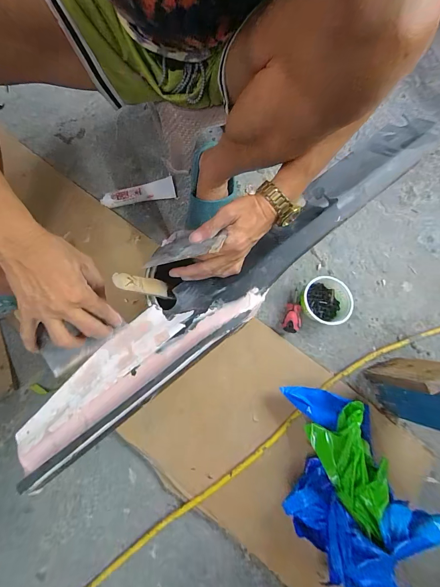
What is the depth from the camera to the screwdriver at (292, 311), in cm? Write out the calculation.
Edge pixels: (296, 293), (295, 333)
True size across the view ≈ 8.1 cm
Size in pixels = √((296 − 295)² + (333 − 293)²) = 40 px
Focal length ≈ 290 px
Distance from the camera = focal length × true size ÷ size in pixels = 290 × 8.1 ÷ 40 = 58.7 cm
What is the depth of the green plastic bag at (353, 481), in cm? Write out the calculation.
Edge pixels: (316, 423), (377, 543)
True size across the view ≈ 21.8 cm
Size in pixels = √((377 − 316)² + (543 − 423)²) = 135 px
Distance from the camera = focal length × true size ÷ size in pixels = 290 × 21.8 ÷ 135 = 46.8 cm
